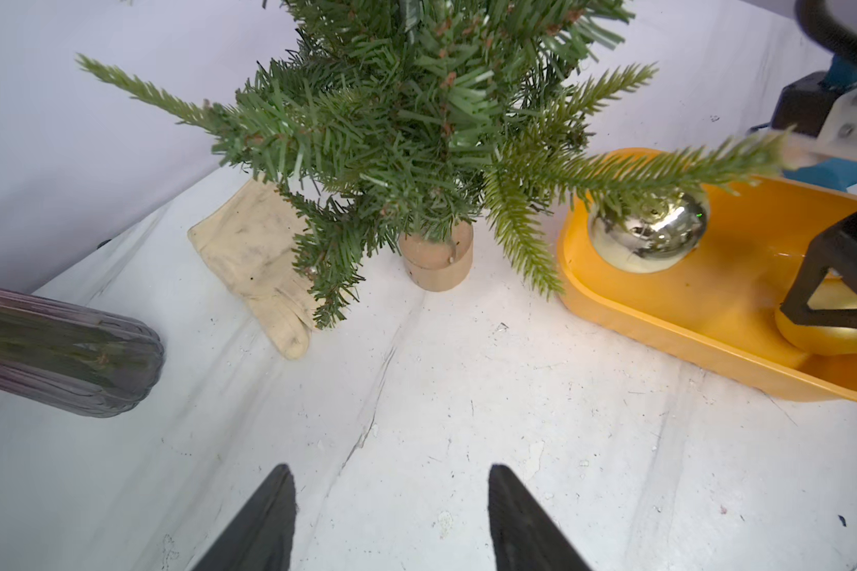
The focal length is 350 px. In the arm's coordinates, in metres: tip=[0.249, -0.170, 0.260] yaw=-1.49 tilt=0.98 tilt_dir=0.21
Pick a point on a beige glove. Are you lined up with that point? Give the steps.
Beige glove: pixel (243, 238)
Spot straight below the gripper: (449, 489)
Gap right in the picture ~ -0.245 m
Gap up in the picture ~ 0.273 m
Picture right, in the arm's axes = (cos(yaw), sin(yaw)) = (cos(-1.49), sin(-1.49)) = (0.081, -0.997)
Picture up, in the arm's axes = (-sin(yaw), cos(yaw)) = (0.997, 0.081)
Move = gap right * picture right + gap up * picture up = -0.245 * (0.081, -0.997) + 0.273 * (0.997, 0.081) = (0.252, 0.266) m
Goal = tip + move = (0.249, -0.170) + (0.252, 0.266) = (0.501, 0.096) m
Length of the move = sqrt(0.252**2 + 0.266**2) = 0.366 m
Lined up (within 0.02 m)? 0.366 >= 0.02, so no
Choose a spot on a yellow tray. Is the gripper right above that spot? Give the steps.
Yellow tray: pixel (698, 310)
Spot straight below the gripper: (449, 489)
Gap right in the picture ~ 0.242 m
Gap up in the picture ~ 0.136 m
Picture right, in the arm's axes = (cos(yaw), sin(yaw)) = (cos(-1.49), sin(-1.49)) = (0.081, -0.997)
Picture up, in the arm's axes = (-sin(yaw), cos(yaw)) = (0.997, 0.081)
Move = gap right * picture right + gap up * picture up = 0.242 * (0.081, -0.997) + 0.136 * (0.997, 0.081) = (0.155, -0.230) m
Goal = tip + move = (0.249, -0.170) + (0.155, -0.230) = (0.404, -0.400) m
Length of the move = sqrt(0.155**2 + (-0.230)**2) = 0.277 m
Lined up (within 0.02 m)? 0.277 >= 0.02, so no
